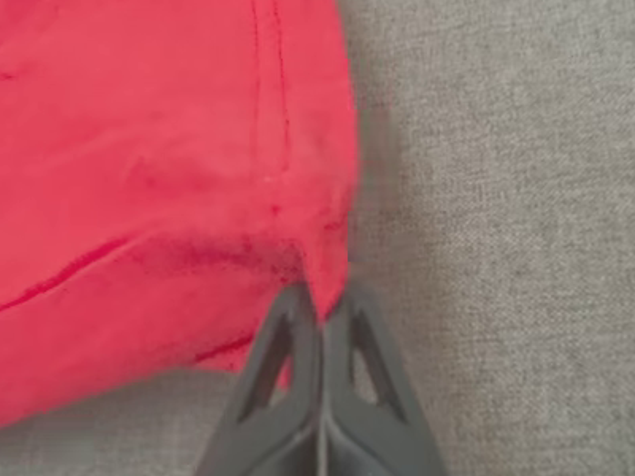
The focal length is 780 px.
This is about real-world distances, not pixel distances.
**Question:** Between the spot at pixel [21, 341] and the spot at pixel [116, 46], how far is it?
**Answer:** about 7.6 cm

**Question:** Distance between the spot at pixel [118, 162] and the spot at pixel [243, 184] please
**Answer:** about 3.4 cm

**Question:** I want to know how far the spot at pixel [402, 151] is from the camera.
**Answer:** about 18.0 cm

